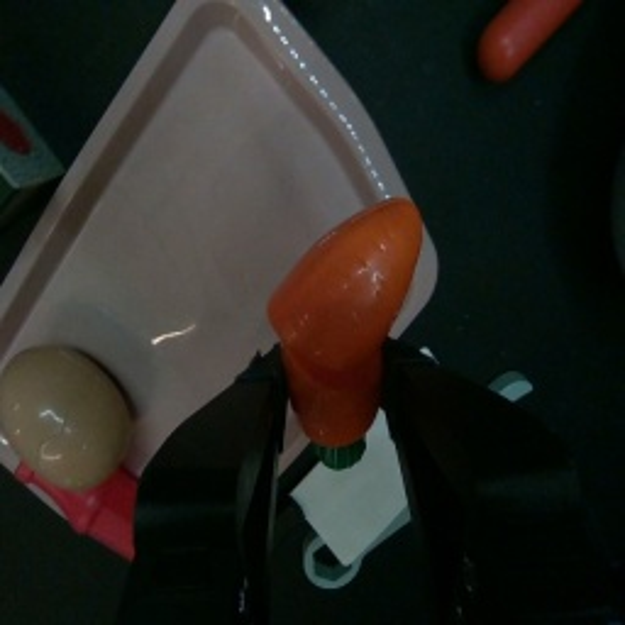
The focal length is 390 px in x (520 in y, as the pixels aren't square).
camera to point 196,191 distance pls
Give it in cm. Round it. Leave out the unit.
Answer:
17
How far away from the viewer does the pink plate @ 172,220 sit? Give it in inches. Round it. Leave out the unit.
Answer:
7
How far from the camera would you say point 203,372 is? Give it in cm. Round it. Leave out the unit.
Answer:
19
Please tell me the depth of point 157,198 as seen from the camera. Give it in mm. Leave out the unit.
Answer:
170
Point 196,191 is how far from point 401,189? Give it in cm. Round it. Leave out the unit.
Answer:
9
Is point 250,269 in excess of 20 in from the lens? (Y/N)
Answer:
N.
